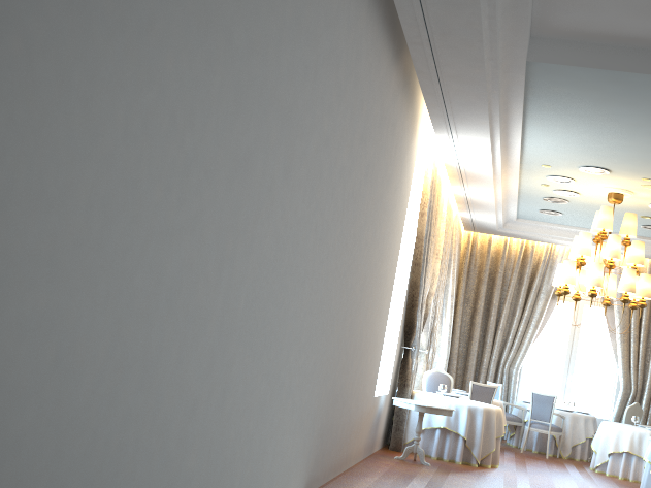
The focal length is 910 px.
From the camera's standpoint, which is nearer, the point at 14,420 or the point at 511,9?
the point at 14,420

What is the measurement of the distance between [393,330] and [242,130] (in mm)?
8229

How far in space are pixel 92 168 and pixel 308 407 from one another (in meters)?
4.63

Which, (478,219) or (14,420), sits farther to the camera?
(478,219)

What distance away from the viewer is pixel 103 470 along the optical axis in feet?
12.2

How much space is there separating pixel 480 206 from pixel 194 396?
1173 cm

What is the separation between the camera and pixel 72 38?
117 inches

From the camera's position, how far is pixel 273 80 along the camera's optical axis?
5.16 meters

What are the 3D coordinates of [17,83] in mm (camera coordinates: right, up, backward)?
(-908, 474, -2691)

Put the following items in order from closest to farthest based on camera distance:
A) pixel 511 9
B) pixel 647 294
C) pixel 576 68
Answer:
pixel 511 9
pixel 576 68
pixel 647 294

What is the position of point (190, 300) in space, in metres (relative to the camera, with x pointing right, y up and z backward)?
(-0.65, -0.27, -4.40)

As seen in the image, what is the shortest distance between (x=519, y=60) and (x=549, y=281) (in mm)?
10566

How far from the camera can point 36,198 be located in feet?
9.50

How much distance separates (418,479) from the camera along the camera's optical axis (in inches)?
406

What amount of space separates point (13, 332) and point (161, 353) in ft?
4.24

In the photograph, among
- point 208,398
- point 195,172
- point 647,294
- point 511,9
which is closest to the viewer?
point 195,172

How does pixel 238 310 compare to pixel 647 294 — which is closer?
pixel 238 310

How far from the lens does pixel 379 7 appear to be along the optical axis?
7750 millimetres

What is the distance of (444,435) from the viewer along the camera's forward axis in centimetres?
1271

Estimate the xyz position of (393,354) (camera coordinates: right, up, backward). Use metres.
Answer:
(0.94, -1.53, -12.64)

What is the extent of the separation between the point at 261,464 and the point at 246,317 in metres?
1.42

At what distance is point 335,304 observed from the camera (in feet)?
26.1

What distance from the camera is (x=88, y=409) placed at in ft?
11.5
